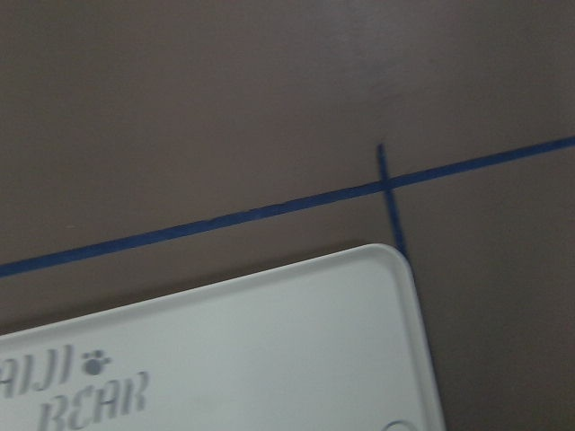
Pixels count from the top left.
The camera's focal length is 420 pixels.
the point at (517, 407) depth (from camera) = 389 mm.
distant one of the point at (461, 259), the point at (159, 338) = The point at (461, 259).
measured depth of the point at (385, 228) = 387 mm.
